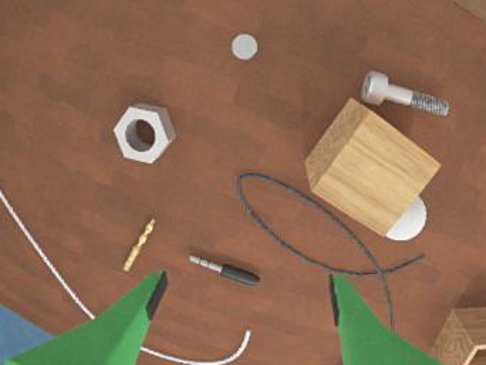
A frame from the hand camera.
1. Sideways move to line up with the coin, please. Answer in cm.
Left: 1.7 cm
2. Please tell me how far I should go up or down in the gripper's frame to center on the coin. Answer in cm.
Up: 7.7 cm
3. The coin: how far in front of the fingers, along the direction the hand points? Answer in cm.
15.8 cm
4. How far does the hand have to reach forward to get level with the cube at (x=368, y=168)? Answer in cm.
10.1 cm
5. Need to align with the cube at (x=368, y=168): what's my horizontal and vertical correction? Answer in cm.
Right: 6.3 cm, up: 0.5 cm
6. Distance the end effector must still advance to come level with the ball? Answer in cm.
12.1 cm
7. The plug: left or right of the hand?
Left
